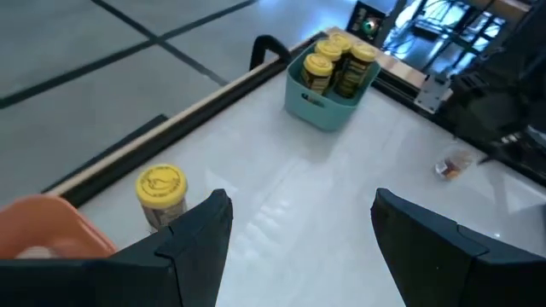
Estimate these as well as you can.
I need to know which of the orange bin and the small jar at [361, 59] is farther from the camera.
The small jar.
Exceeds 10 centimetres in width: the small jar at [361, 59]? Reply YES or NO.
NO.
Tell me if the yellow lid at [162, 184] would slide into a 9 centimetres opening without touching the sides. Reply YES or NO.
YES.
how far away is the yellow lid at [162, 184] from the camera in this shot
28.2 centimetres.
